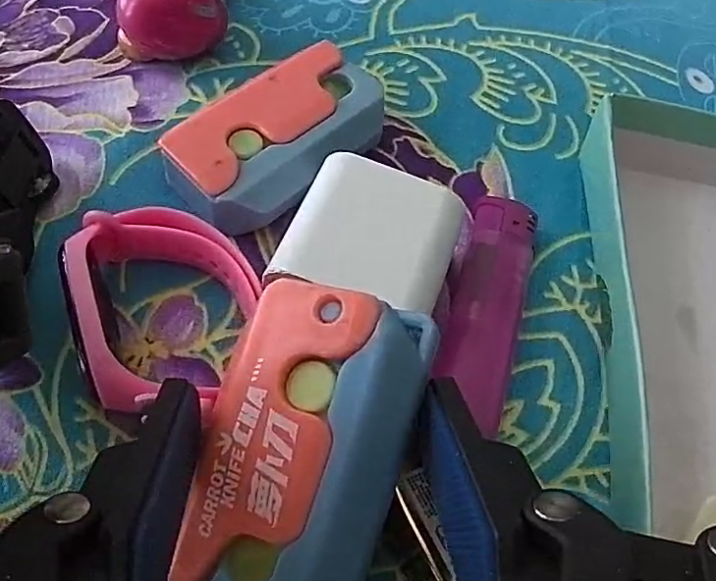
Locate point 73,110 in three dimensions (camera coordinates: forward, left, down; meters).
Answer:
(0.193, 0.102, -0.064)

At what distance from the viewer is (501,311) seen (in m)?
0.16

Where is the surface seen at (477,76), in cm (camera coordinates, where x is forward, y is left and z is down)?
(21.5, -4.7, -8.0)

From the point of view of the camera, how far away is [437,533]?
11.5cm

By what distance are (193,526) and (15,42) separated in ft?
0.71

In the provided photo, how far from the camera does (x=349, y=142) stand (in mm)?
179

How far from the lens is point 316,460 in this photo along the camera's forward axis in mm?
109

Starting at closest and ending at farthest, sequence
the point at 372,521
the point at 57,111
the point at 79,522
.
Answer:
the point at 79,522 → the point at 372,521 → the point at 57,111

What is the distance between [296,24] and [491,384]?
15.8 cm

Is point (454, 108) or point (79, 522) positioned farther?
point (454, 108)

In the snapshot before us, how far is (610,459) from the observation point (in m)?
0.14

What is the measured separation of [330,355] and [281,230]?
70 mm

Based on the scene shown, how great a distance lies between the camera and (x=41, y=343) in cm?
14.6

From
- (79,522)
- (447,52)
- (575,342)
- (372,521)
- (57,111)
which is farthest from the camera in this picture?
(447,52)

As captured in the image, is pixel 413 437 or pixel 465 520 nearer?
pixel 465 520

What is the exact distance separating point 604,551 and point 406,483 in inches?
2.20

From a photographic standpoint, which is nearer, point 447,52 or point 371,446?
point 371,446

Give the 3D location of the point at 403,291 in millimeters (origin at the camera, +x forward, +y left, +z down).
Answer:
(143, -11, 0)

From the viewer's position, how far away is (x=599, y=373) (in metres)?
0.16

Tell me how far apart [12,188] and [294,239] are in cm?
8.9

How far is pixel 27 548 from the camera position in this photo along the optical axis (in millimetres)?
64

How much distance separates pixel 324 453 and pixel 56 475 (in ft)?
0.23

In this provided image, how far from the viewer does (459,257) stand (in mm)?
175
